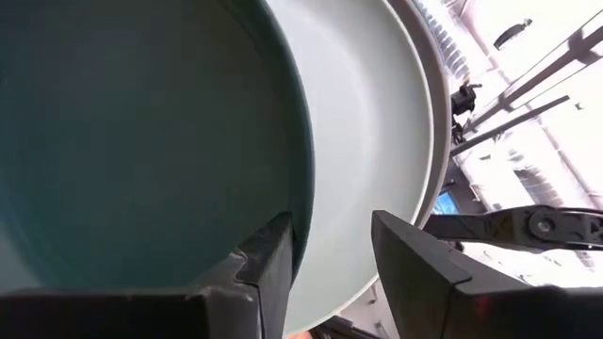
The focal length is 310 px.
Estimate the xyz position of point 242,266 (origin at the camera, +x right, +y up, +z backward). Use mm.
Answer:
(-13, -20, -66)

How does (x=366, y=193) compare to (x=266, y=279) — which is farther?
(x=366, y=193)

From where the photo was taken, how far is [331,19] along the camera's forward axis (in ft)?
0.609

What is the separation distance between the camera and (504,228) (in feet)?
1.295

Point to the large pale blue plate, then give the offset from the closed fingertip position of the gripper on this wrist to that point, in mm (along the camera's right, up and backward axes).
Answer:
(366, 122), offset (29, 50, -80)

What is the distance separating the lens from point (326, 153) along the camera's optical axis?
0.190 m

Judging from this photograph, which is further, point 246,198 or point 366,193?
point 366,193

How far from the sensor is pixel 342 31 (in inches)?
7.34

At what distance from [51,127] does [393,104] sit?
18.4 cm

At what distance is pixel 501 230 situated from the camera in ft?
1.305

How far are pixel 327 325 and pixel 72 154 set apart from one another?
45.2 cm

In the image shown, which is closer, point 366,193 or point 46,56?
point 46,56

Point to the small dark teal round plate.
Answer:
(141, 132)

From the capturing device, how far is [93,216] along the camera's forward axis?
6.02 inches

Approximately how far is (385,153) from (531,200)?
421.7cm

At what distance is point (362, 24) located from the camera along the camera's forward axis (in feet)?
0.600

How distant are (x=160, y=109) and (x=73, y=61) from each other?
46 mm

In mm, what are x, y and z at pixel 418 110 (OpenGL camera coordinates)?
(69, 37, -183)

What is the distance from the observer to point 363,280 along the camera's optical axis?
0.597ft
